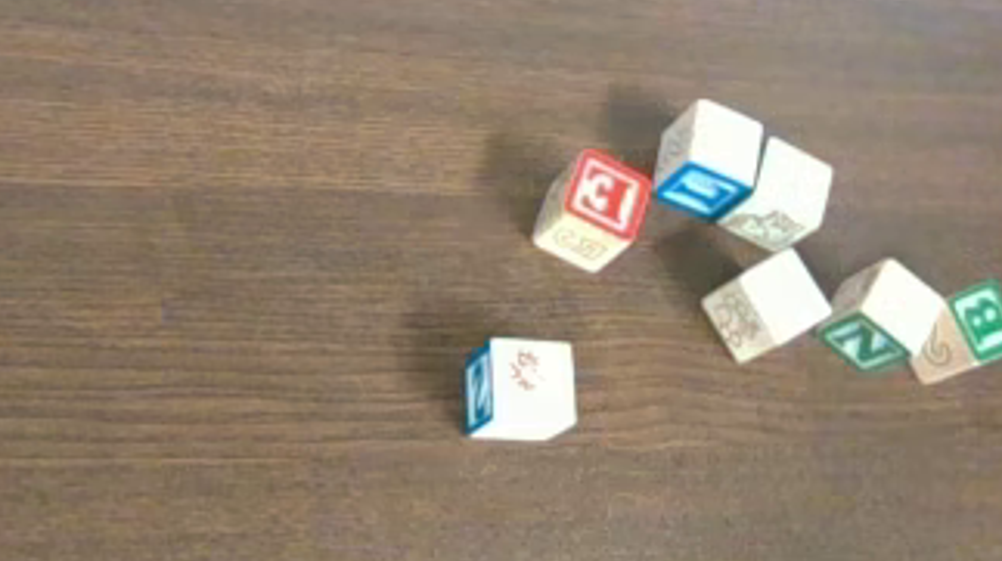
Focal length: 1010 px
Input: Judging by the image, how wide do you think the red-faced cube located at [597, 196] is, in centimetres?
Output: 3.8
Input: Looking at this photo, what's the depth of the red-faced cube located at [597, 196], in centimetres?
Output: 38.2
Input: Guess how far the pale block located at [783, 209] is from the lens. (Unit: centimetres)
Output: 40.4
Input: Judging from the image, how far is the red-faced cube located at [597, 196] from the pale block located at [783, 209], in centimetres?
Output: 8.3
